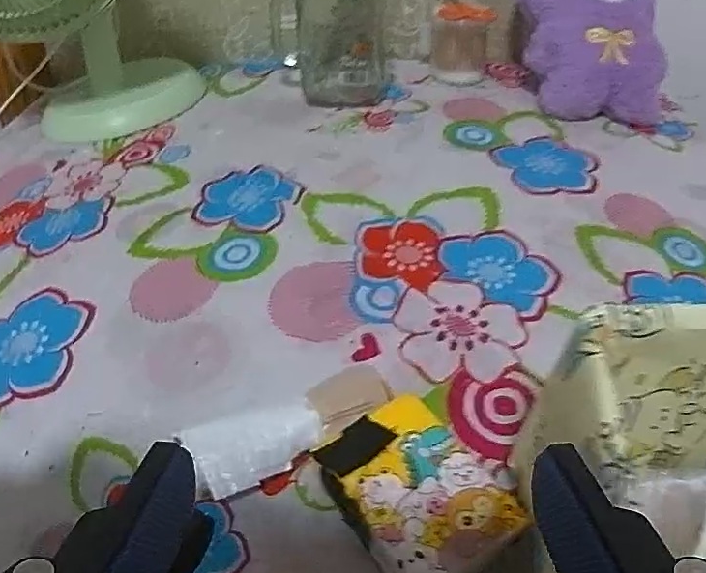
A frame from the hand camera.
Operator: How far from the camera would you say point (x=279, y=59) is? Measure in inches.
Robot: 24 in
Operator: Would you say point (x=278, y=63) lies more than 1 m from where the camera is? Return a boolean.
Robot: false
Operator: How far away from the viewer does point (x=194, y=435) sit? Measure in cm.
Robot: 23 cm
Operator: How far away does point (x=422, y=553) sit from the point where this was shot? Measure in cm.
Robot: 18 cm
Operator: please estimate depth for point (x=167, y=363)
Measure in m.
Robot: 0.29 m
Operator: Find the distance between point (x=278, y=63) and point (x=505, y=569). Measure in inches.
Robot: 22 in
